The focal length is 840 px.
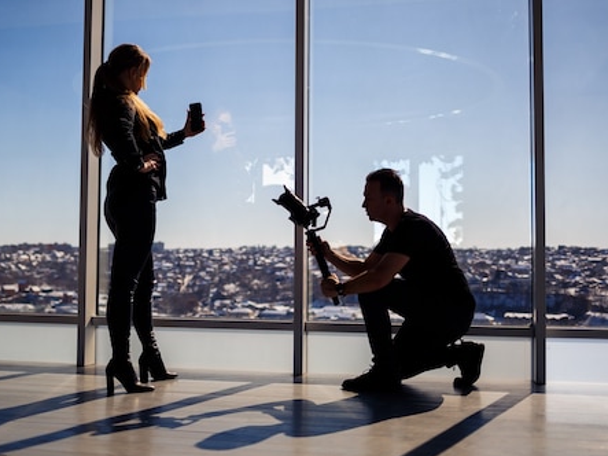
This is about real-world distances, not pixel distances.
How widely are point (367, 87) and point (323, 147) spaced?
0.37 meters

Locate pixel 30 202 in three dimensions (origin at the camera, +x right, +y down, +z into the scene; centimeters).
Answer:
(-149, -14, 451)

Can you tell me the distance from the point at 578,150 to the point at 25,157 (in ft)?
9.41

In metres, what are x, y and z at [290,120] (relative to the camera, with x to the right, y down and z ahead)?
(-0.07, -0.54, 4.25)

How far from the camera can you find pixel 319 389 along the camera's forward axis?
3.55 metres

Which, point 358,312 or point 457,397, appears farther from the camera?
point 358,312

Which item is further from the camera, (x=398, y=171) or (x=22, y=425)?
(x=398, y=171)

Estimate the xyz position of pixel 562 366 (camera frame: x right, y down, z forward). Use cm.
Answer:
(119, 64, 396)

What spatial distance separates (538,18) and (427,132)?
0.73 meters

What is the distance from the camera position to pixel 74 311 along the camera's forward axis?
14.6ft

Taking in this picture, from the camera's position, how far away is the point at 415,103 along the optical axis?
13.6 ft

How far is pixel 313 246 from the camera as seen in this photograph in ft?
11.6

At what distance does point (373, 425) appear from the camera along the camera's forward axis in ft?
8.97

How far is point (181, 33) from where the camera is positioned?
4.45 meters

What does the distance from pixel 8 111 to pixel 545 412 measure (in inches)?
127

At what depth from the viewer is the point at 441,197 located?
4.10m

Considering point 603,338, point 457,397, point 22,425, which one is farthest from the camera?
point 603,338

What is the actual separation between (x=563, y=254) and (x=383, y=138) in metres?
1.01

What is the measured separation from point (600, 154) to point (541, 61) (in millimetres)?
516

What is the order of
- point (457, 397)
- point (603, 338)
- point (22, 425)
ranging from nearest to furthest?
1. point (22, 425)
2. point (457, 397)
3. point (603, 338)

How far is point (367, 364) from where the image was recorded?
4110 millimetres

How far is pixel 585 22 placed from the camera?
406 cm

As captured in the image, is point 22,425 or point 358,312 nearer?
point 22,425
